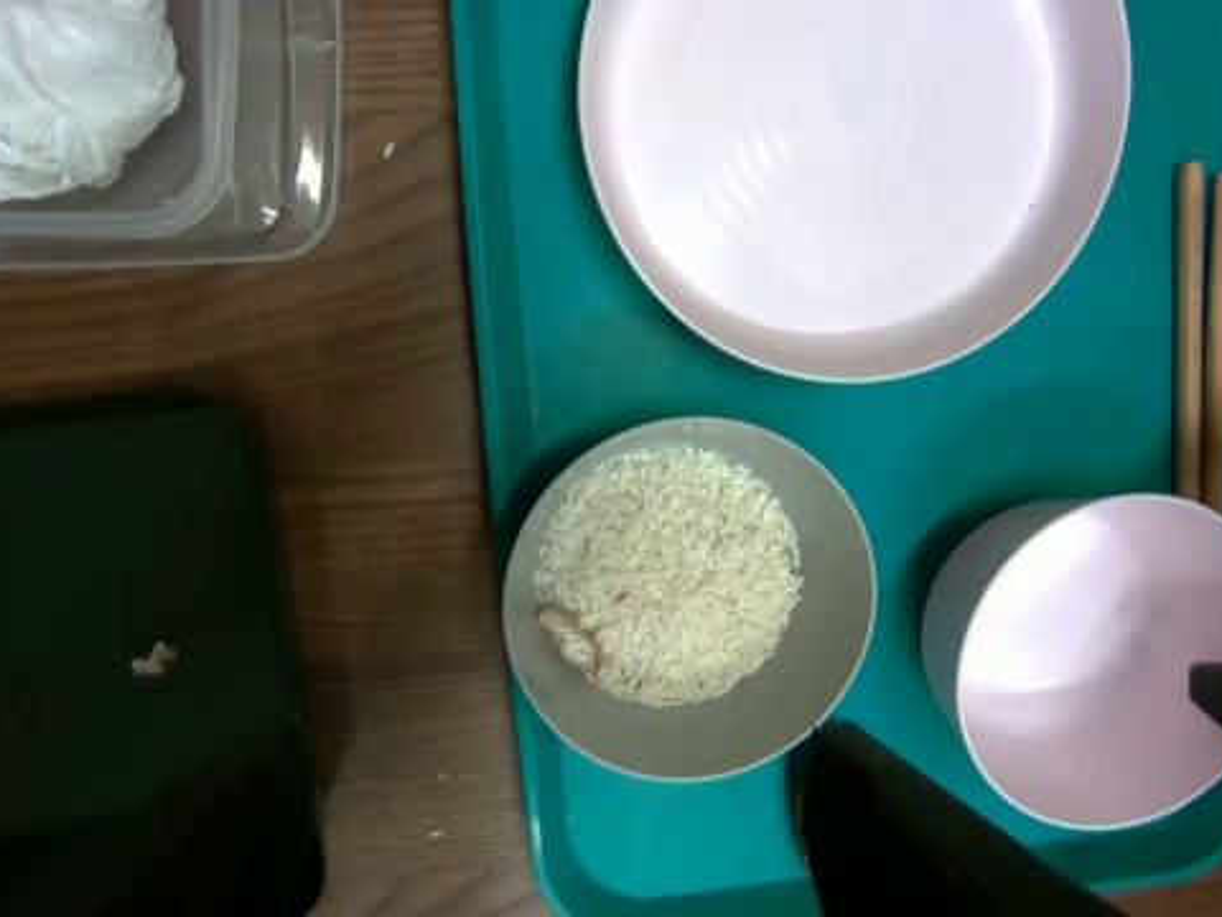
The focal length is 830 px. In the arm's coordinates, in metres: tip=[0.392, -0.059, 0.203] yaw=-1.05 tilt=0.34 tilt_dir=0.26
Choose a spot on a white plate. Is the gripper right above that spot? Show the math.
White plate: pixel (851, 151)
Where the gripper would land: (507, 486)
Offset right in the picture ≈ 0.120 m
Offset up in the picture ≈ 0.118 m
Picture right, in the arm's axes = (cos(yaw), sin(yaw)) = (cos(-1.05), sin(-1.05)) = (0.498, -0.867)
Picture up, in the arm's axes = (-sin(yaw), cos(yaw)) = (0.867, 0.498)
Move = offset right × picture right + offset up × picture up = 0.120 × (0.498, -0.867) + 0.118 × (0.867, 0.498) = (0.162, -0.045) m
Target = tip + move = (0.392, -0.059) + (0.162, -0.045) = (0.554, -0.104) m
Distance to move = √(0.162² + (-0.045)²) = 0.168 m
Lined up (within 0.02 m)? 0.168 ≥ 0.02, so no
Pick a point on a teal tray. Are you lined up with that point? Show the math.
Teal tray: pixel (1037, 421)
Where the gripper would land: (507, 486)
Offset right in the picture ≈ 0.200 m
Offset up in the picture ≈ 0.023 m
Picture right, in the arm's axes = (cos(yaw), sin(yaw)) = (cos(-1.05), sin(-1.05)) = (0.498, -0.867)
Picture up, in the arm's axes = (-sin(yaw), cos(yaw)) = (0.867, 0.498)
Move = offset right × picture right + offset up × picture up = 0.200 × (0.498, -0.867) + 0.023 × (0.867, 0.498) = (0.120, -0.162) m
Target = tip + move = (0.392, -0.059) + (0.120, -0.162) = (0.512, -0.221) m
Distance to move = √(0.120² + (-0.162)²) = 0.202 m
Lined up (within 0.02 m)? 0.202 ≥ 0.02, so no
